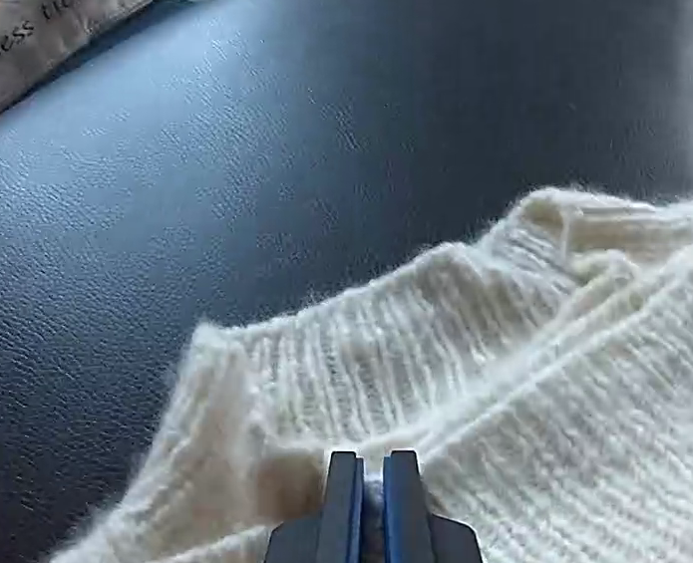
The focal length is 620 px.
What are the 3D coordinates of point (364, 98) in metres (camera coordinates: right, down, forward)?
(0.006, -0.070, 0.227)

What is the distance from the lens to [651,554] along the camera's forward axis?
109mm

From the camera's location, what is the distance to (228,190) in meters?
0.20

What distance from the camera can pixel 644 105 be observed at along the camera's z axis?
22.6 cm

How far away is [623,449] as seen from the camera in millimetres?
123

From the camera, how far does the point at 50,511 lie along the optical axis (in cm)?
13.2

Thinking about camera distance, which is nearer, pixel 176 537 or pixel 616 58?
pixel 176 537

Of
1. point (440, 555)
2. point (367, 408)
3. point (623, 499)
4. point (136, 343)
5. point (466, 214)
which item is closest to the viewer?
point (440, 555)

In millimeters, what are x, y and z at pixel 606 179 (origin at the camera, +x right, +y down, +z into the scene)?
(91, -36, 199)

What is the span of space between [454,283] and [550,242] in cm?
3.2

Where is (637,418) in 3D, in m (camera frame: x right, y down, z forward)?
(0.067, 0.031, 0.127)

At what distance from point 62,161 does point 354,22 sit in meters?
0.14

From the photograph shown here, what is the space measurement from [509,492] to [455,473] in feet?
0.04

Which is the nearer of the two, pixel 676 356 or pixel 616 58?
pixel 676 356

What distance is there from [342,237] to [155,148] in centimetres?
8.3

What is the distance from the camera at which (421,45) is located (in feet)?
0.82

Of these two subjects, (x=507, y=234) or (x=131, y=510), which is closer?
(x=131, y=510)

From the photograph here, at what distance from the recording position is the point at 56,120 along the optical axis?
0.23 meters

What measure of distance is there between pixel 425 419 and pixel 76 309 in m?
0.11

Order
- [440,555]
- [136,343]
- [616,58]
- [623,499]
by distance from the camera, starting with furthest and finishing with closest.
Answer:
[616,58] > [136,343] > [623,499] > [440,555]

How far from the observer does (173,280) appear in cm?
17.5

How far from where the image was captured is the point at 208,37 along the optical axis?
261mm

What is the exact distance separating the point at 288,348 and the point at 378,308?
2.5 centimetres
